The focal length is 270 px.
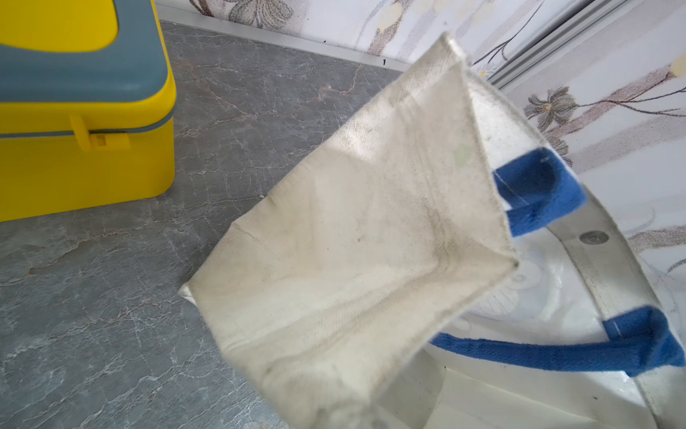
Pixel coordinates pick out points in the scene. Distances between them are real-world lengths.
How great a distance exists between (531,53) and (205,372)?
0.817 meters

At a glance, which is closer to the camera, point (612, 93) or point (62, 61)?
point (62, 61)

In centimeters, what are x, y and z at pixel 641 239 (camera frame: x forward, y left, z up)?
(53.0, -59.5, -4.7)

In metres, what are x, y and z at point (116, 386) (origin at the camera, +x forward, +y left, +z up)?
(0.202, 0.167, -0.119)

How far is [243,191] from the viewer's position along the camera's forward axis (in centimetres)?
27.4

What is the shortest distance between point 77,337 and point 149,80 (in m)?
0.184

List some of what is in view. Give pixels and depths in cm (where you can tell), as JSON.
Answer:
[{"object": "yellow box", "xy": [58, 156], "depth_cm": 14.4}, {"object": "pinched cloth", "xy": [350, 239]}]

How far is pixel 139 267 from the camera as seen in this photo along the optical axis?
219mm

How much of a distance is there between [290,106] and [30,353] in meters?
0.288

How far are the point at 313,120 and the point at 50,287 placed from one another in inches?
10.72

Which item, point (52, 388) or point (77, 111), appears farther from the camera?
point (52, 388)

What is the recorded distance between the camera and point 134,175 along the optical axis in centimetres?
18.8

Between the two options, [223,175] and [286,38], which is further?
[286,38]

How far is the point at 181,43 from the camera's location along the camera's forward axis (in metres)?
0.265

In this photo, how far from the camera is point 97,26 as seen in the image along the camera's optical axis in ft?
0.402

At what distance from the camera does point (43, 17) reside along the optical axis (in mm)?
114

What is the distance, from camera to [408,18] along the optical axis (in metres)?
0.432

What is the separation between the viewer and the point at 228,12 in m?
0.320
